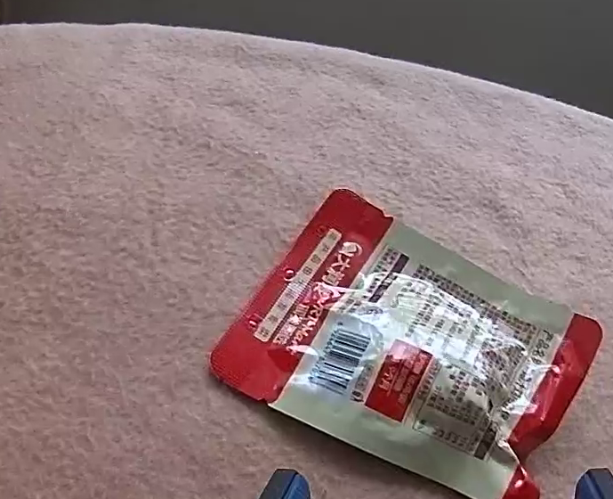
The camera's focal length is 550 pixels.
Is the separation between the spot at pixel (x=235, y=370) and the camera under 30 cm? yes
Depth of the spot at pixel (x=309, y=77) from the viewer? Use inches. about 9.1 in
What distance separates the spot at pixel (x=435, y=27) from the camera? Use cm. about 66.9 cm
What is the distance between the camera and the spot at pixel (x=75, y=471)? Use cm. about 12.0 cm
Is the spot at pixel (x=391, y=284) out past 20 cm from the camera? no
